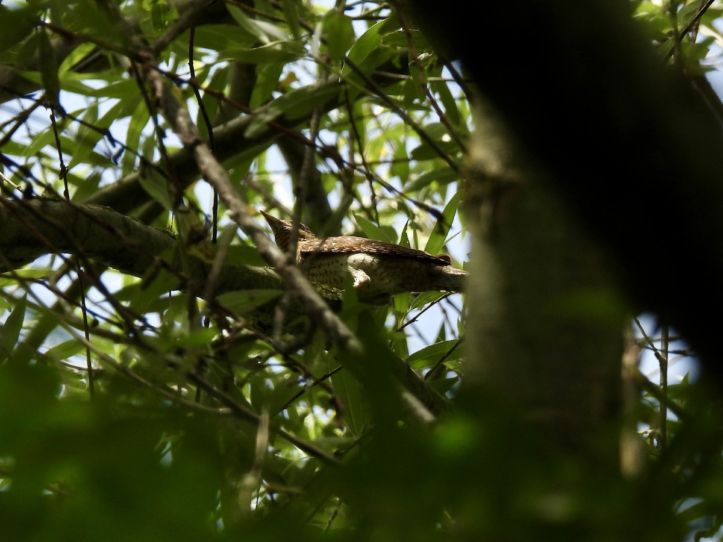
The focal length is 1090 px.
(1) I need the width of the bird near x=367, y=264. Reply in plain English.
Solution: Probably around 0.041 meters.
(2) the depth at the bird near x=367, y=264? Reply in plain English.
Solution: 0.739 meters.
